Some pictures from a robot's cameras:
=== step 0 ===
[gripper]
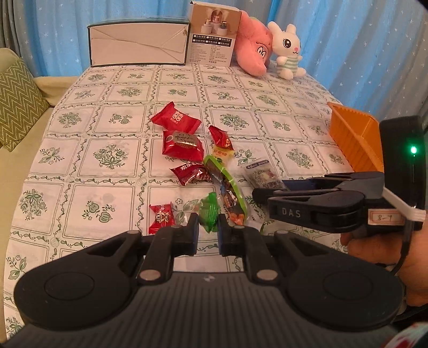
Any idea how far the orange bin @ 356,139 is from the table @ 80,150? Roughly 47.7cm
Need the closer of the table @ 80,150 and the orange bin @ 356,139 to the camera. The table
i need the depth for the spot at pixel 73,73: Roughly 85.8cm
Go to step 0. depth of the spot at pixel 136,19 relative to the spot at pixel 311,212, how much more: Roughly 27.9cm
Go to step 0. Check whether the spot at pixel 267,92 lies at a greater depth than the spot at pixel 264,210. Yes
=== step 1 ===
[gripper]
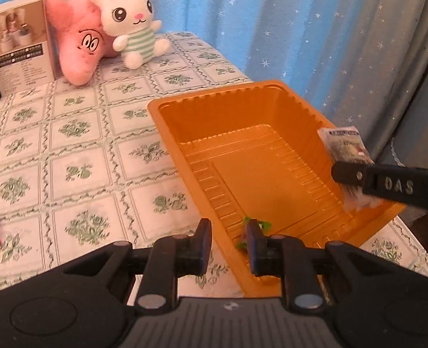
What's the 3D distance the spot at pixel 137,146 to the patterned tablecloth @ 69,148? Roughly 10.5cm
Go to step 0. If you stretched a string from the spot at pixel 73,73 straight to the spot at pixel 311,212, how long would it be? Roughly 126.0cm
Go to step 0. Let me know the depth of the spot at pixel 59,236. Roughly 17.4cm
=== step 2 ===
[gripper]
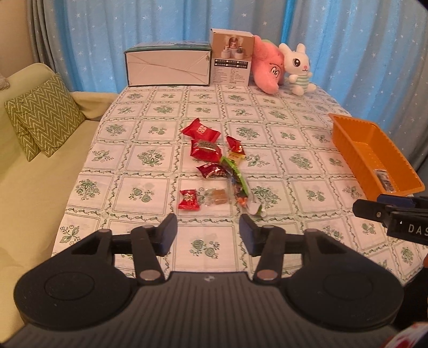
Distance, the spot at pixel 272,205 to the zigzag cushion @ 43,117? Roughly 114.9cm
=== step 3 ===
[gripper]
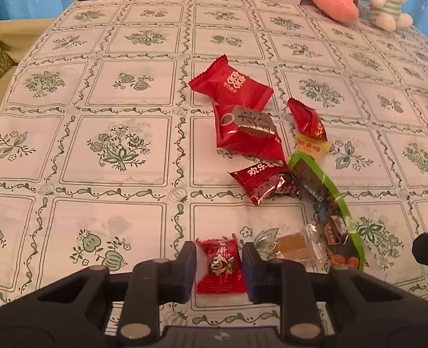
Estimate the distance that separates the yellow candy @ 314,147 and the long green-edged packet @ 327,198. Roughly 6.5cm
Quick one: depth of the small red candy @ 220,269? Roughly 16.4cm
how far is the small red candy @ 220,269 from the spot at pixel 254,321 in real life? Roughly 4.0cm
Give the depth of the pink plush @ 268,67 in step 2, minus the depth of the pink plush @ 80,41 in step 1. 15.7cm
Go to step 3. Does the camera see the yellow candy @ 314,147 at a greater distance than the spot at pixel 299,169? Yes
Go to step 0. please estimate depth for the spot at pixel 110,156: Roughly 26.3cm
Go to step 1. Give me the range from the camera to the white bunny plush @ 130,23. Roughly 44.9cm
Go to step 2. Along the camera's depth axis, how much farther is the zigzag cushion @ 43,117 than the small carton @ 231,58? Roughly 19.8cm
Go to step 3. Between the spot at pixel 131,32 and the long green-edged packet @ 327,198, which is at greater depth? The spot at pixel 131,32
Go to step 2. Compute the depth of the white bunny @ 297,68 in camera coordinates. Roughly 57.4cm
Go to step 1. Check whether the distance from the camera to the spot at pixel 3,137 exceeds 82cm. No
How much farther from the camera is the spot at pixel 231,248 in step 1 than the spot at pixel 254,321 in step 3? 4.8cm
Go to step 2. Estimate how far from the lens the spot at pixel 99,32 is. Roughly 81.7cm
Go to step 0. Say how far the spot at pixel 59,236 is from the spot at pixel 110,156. Roughly 13.4cm
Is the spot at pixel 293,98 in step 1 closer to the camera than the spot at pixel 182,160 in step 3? No
